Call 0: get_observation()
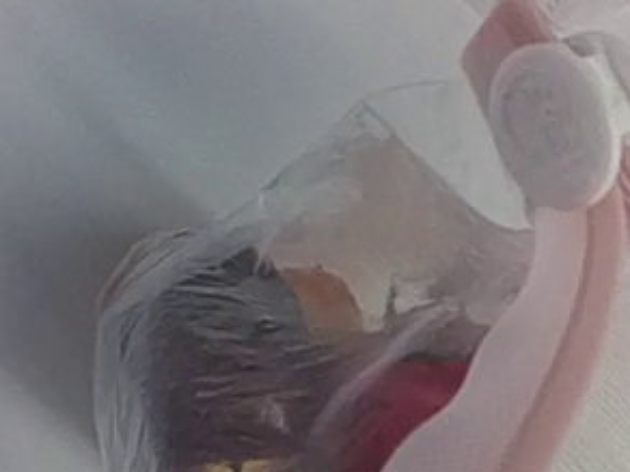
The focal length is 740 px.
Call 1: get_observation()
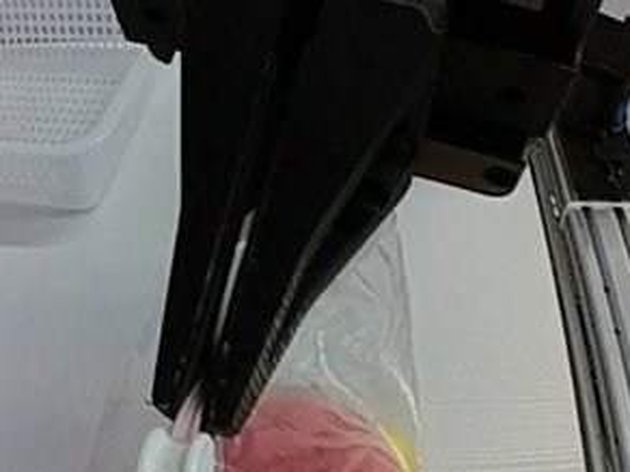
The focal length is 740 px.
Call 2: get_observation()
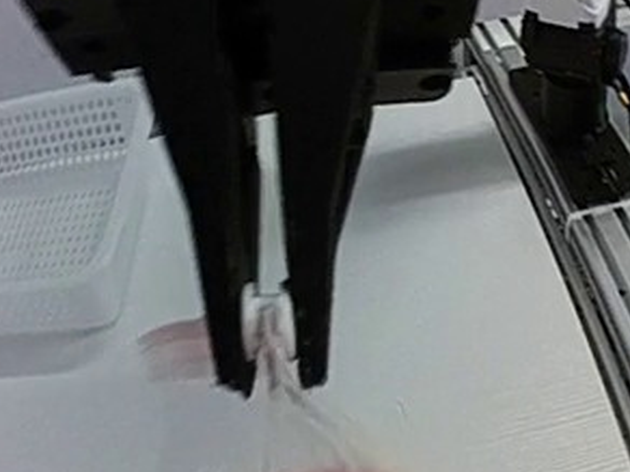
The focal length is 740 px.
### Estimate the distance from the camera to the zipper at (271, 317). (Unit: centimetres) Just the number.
14.1

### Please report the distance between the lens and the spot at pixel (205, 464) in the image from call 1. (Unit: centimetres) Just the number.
11.7

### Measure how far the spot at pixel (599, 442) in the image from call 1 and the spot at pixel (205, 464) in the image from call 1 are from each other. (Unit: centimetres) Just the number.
41.2

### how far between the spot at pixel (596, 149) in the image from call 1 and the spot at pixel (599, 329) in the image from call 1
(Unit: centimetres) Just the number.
18.9

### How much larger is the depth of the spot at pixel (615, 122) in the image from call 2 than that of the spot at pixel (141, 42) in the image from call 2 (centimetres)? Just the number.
52.1

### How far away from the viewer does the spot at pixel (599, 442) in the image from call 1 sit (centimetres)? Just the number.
45.8

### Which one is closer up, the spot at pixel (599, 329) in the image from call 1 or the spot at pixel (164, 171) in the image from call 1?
spot at pixel (599, 329) in the image from call 1

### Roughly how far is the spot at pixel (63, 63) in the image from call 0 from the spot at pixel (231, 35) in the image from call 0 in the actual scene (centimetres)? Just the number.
10.2

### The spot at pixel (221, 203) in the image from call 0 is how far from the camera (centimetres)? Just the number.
39.9

